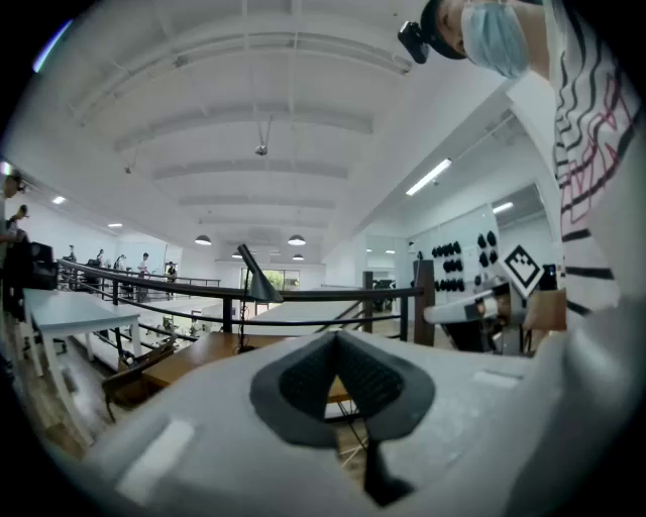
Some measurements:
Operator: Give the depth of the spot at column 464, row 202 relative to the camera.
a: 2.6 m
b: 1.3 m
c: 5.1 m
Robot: a
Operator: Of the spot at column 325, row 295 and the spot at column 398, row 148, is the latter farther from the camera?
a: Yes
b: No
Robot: a
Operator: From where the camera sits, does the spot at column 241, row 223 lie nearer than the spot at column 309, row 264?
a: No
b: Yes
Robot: b
